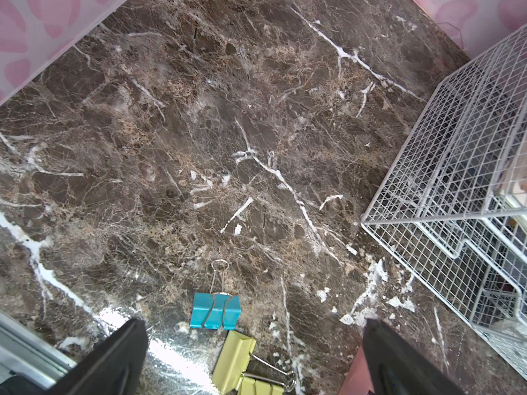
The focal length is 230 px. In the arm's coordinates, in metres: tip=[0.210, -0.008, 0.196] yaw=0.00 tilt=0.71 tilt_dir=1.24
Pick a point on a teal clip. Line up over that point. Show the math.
Teal clip: at (216, 311)
Spot straight below the gripper: (212, 277)
Error right in the picture ≈ 0.002 m
Error up in the picture ≈ -0.029 m
Picture right, in the arm's axes = (cos(yaw), sin(yaw)) = (cos(0.00), sin(0.00)) = (1.000, 0.000)
Picture up, in the arm's axes = (-sin(yaw), cos(yaw)) = (0.000, 1.000)
Move = error right · picture right + error up · picture up = 0.002 · (1.000, 0.000) + (-0.029) · (0.000, 1.000) = (0.002, -0.029) m
Goal = tip + move = (0.210, -0.008) + (0.002, -0.029) = (0.212, -0.037) m
Distance to move = √(0.002² + (-0.029)²) = 0.029 m
Already lined up (within 0.02 m)? 0.029 ≥ 0.02, so no
